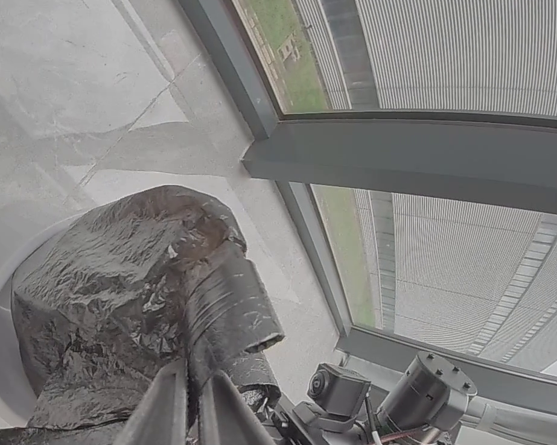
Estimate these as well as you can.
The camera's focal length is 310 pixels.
**Question:** Say the depth of pixel (389, 109).
A) 0.659m B) 0.455m
**Answer:** A)

**Question:** Of the two, pixel (14, 120) and pixel (387, 152), which is closest to the camera?
A) pixel (14, 120) B) pixel (387, 152)
**Answer:** A)

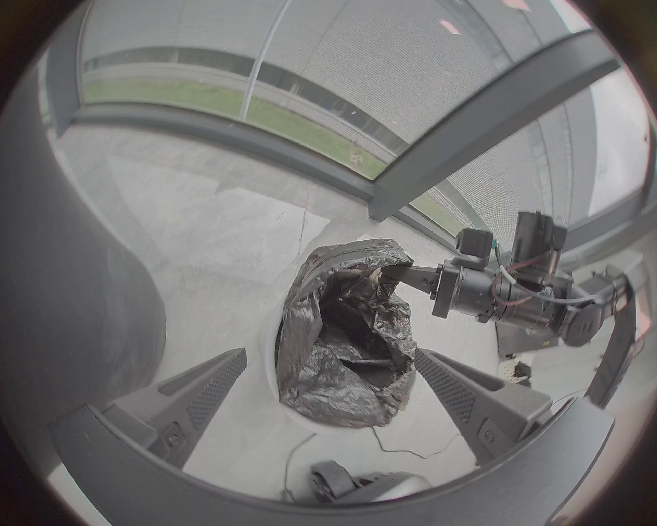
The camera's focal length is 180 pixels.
**Question:** Say the depth of pixel (231, 158).
A) 0.469m B) 0.761m
**Answer:** A)

**Question:** Of the two, pixel (450, 193) and pixel (384, 322), which is closest to the camera?
A) pixel (450, 193) B) pixel (384, 322)
**Answer:** B)

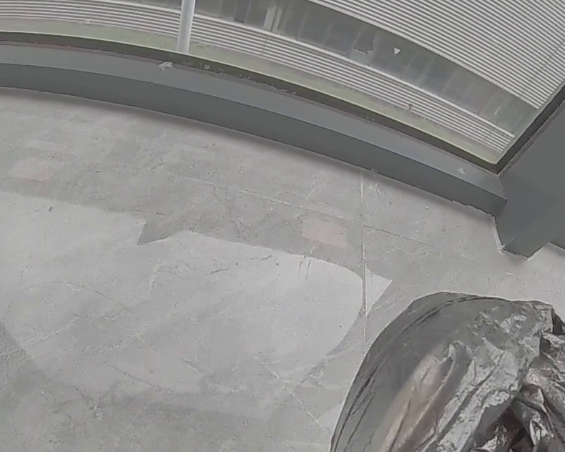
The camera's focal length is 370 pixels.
**Question:** Say the depth of pixel (297, 198).
A) 0.235m B) 0.499m C) 1.059m D) 0.111m
**Answer:** B)

**Question:** Of the two, pixel (89, 32) and pixel (189, 334), which is closest to the camera?
A) pixel (189, 334) B) pixel (89, 32)
**Answer:** A)

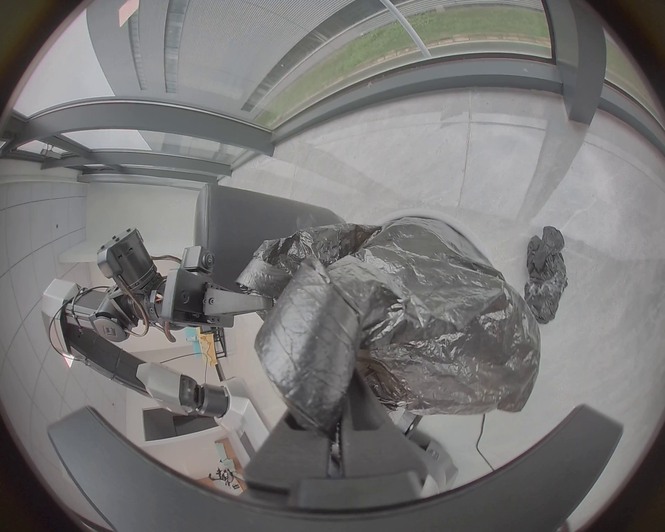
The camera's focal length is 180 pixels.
**Question:** Say the depth of pixel (486, 239).
A) 0.319m B) 0.061m C) 0.184m D) 0.106m
**Answer:** A)

**Question:** Of the two, pixel (295, 105) and pixel (359, 151), which is closest to the camera?
A) pixel (359, 151) B) pixel (295, 105)
**Answer:** A)

